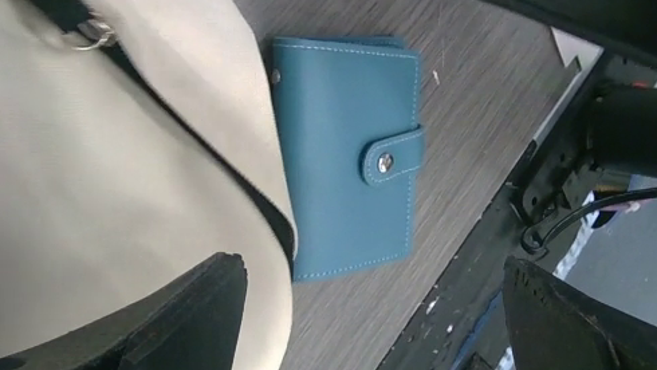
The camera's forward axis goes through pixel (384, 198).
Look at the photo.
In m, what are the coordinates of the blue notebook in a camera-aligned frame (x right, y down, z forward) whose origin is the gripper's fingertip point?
[-0.013, -0.063, 0.077]
